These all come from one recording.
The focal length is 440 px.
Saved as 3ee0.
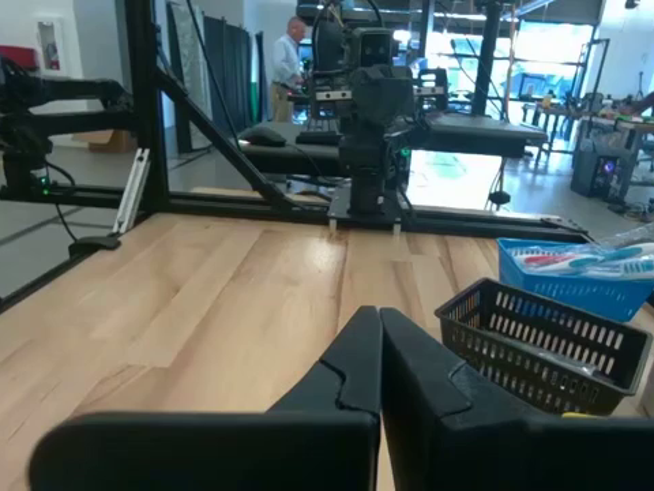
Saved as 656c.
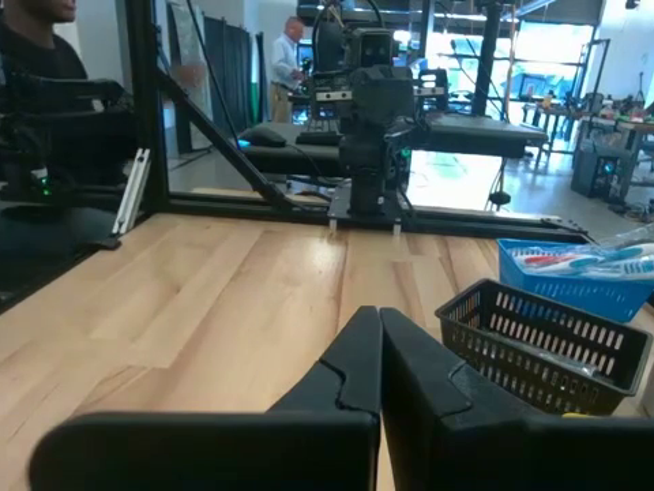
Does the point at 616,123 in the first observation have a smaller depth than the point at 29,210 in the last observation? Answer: no
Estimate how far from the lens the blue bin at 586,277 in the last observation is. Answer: 18.3 inches
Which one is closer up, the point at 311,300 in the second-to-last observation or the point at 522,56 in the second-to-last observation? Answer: the point at 311,300 in the second-to-last observation
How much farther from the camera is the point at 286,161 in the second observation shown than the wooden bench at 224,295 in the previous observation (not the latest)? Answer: 22.1 inches
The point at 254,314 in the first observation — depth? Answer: 18.4 inches
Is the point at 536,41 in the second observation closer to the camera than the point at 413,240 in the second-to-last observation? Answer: no
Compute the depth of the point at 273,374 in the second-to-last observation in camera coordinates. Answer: 14.8 inches
